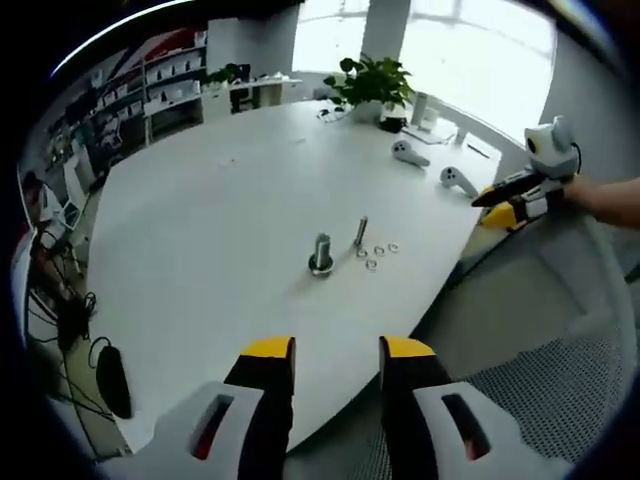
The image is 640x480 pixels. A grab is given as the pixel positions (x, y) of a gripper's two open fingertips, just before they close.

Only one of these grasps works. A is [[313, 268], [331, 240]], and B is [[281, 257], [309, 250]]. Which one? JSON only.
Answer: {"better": "A", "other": "finger_hits_object"}

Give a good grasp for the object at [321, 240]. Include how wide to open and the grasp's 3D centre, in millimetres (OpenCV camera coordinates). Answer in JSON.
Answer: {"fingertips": [[305, 260], [337, 248]], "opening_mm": 49, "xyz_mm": [-16, 14, 287]}

